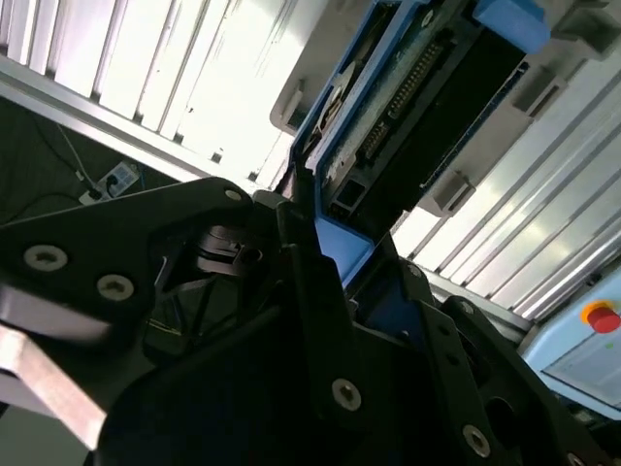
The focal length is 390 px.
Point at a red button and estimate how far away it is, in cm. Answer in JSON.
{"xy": [604, 320], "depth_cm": 41.8}
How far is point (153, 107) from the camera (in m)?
0.35
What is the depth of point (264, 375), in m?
0.07
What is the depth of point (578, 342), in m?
0.46
